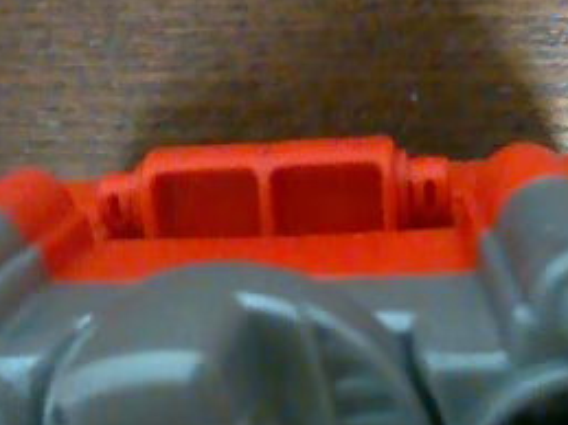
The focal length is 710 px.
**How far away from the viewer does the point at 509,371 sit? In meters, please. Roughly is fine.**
0.06

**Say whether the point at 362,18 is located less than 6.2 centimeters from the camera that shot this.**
No

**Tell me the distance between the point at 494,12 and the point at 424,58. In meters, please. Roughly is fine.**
0.01

